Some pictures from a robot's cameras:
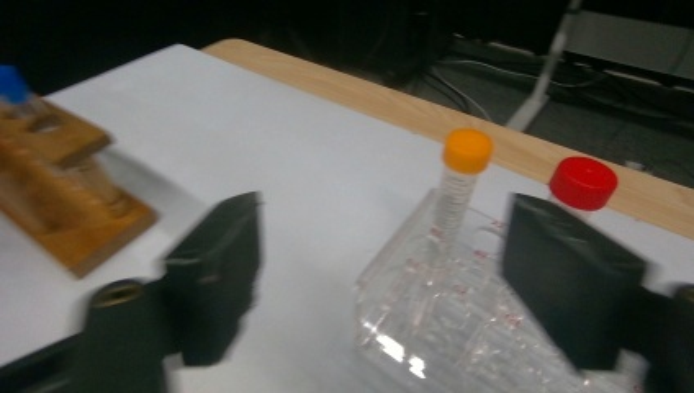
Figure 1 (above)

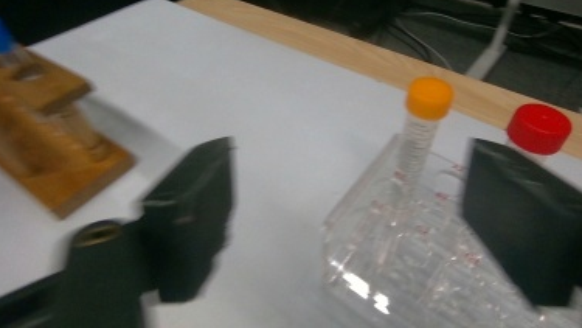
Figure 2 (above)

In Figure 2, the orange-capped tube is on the right.
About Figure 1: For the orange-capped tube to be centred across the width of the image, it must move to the left.
